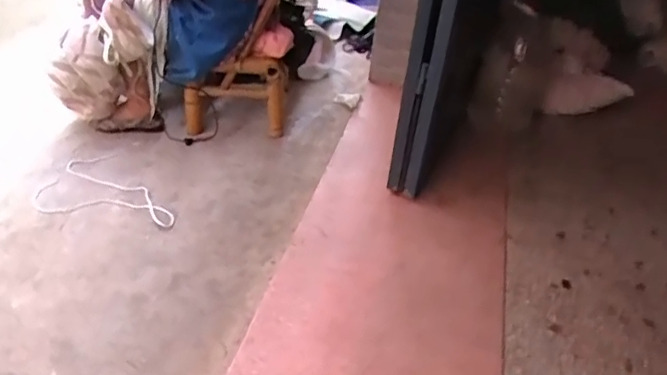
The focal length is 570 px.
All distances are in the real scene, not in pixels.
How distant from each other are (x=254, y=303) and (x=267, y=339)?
0.105m

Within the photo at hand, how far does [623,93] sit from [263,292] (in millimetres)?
1725

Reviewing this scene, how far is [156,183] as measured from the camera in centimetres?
167.8

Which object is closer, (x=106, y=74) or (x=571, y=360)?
(x=571, y=360)

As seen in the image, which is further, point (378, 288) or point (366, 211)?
point (366, 211)

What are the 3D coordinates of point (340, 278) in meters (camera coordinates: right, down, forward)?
(0.016, 0.209, 1.320)

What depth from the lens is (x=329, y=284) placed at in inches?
50.36

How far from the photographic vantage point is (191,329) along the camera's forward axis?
1176 mm

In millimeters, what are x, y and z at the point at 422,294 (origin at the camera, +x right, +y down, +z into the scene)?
(192, 232, 1245)

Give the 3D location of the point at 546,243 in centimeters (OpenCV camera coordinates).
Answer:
(55.0, 14.5, 148.5)

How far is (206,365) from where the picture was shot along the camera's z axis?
110.5cm

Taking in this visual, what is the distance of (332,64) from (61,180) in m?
1.143

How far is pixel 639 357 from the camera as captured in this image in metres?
1.238

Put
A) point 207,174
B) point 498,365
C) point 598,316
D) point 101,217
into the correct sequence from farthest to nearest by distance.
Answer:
point 207,174
point 101,217
point 598,316
point 498,365

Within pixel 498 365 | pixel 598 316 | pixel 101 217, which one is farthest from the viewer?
pixel 101 217

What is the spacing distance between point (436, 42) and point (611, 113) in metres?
1.378

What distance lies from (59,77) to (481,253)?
1.222 metres

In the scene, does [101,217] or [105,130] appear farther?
[105,130]

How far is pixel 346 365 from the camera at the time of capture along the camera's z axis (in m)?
1.128

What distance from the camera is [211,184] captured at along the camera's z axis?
1.574 meters

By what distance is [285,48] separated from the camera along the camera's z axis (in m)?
1.612

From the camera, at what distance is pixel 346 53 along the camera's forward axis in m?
2.391

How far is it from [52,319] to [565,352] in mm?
1066
